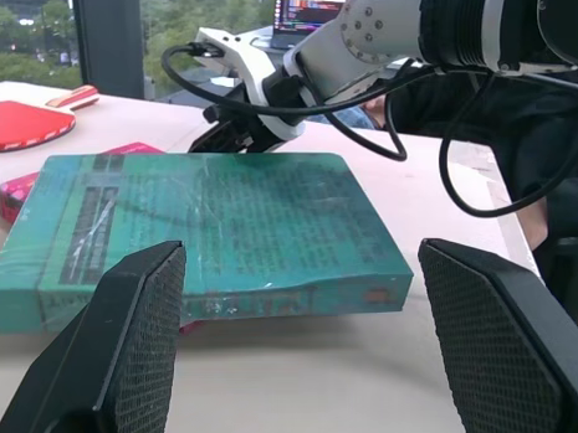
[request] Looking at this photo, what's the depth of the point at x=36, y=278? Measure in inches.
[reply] around 10.0 in
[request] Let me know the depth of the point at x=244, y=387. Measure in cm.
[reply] around 26.4 cm
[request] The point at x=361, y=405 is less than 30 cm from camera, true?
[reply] yes
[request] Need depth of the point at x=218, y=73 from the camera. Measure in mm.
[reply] around 422 mm
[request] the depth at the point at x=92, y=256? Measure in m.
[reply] around 0.276 m
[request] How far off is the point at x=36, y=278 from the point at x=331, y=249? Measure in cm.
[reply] around 16.8 cm
